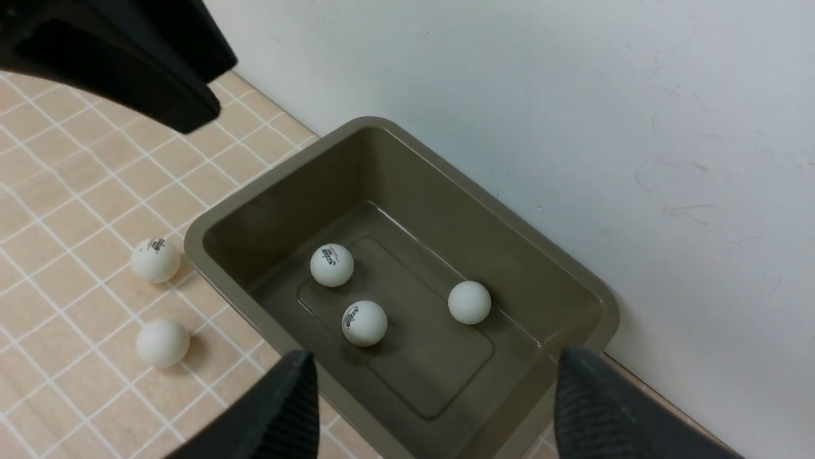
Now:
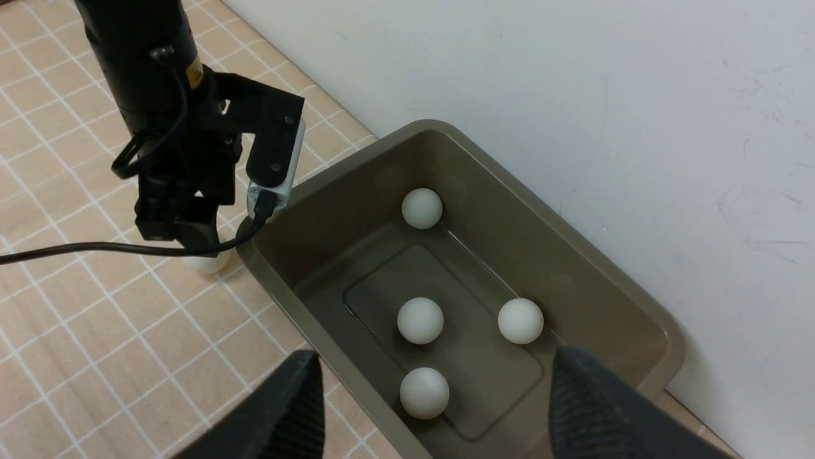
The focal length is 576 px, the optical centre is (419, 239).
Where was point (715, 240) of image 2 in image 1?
[636, 210]
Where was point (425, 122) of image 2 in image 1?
[364, 119]
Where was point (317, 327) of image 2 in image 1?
[274, 326]
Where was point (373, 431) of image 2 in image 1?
[336, 419]
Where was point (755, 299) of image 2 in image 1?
[676, 261]
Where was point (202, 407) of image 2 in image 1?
[165, 412]
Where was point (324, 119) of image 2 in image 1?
[265, 122]
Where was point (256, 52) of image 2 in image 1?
hidden
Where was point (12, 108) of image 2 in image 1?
out of view
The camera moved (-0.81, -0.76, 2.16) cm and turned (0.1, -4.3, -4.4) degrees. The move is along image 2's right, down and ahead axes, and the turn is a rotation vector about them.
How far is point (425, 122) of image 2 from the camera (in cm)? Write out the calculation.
Match in image 1: (364, 119)
Lens distortion: small
With the camera's turn undone = (364, 119) rotated by (-0.1, 4.3, 4.4) degrees = (417, 118)
Parallax in x = 417 - 425 = -8 px, too small to triangulate
Estimated depth ≈ 53.6 cm
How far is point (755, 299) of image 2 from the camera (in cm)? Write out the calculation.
Match in image 1: (676, 261)
Lens distortion: small
With the camera's turn undone = (676, 261) rotated by (-0.1, 4.3, 4.4) degrees = (727, 285)
Parallax in x = 727 - 755 = -28 px
Pixels from centre = 727 - 419 = 308 px
Depth = (focal length × move right - pixels from centre × move ahead) / parallax = (576 × (-0.81) - 308 × 2.16) / (-28) = (-466.56 - 665.28) / (-28) = -1131.84 / (-28) = 40.4 cm
